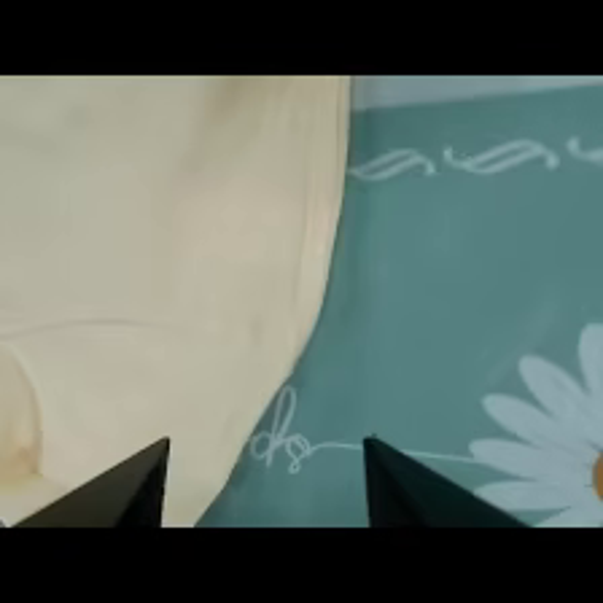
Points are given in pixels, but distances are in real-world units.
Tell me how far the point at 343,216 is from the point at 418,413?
0.085m

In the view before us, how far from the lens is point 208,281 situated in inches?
10.27

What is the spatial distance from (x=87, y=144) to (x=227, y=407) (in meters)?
0.130

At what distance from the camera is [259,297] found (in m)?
0.253

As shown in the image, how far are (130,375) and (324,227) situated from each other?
0.429 ft

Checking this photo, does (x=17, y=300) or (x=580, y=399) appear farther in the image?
(x=17, y=300)

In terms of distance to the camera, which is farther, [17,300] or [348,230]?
[17,300]

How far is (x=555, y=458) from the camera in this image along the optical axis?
234mm

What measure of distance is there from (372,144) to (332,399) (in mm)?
107

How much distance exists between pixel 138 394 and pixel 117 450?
4.7 cm

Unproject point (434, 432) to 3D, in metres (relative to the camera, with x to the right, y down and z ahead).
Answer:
(0.070, 0.039, 0.249)

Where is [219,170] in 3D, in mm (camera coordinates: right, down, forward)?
(-16, -63, 237)

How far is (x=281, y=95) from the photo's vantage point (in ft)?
0.702

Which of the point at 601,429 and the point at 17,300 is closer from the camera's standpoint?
the point at 601,429

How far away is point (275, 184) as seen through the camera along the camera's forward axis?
0.229 m

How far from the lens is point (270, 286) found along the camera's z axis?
249 millimetres

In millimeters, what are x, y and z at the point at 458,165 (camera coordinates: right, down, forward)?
(64, -55, 201)

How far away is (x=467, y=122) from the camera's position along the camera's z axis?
195 millimetres

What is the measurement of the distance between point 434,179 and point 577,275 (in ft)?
0.184

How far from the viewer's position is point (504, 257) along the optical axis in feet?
0.684

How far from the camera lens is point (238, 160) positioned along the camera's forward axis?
23.2 cm
